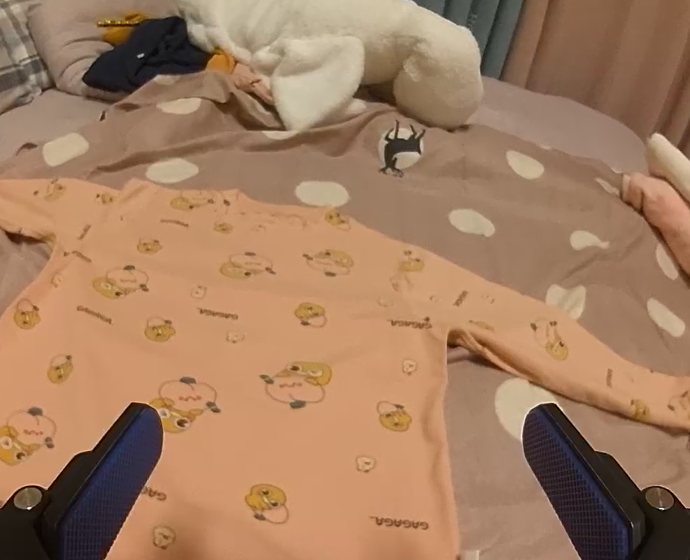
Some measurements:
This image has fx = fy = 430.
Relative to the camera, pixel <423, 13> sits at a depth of fifty-five centimetres.
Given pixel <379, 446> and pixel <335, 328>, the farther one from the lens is pixel <335, 328>.
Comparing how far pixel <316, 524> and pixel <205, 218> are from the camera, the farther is pixel <205, 218>.
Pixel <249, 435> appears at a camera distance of twenty-four centimetres.
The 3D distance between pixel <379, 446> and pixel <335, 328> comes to ten centimetres.
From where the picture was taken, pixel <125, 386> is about twenty-five centimetres away.
